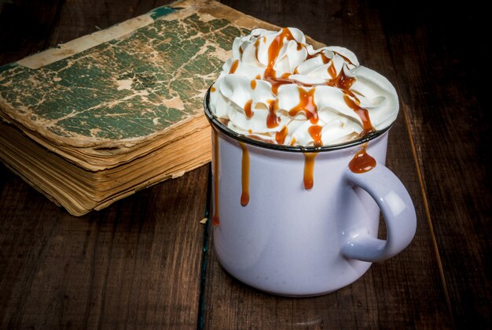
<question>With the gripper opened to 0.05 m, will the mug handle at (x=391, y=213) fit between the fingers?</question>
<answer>Yes.</answer>
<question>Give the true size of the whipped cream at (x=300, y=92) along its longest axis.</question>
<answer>0.090 m.</answer>
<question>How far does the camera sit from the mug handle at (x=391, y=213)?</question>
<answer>0.454 m.</answer>
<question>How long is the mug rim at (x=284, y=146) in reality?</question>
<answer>0.084 m.</answer>
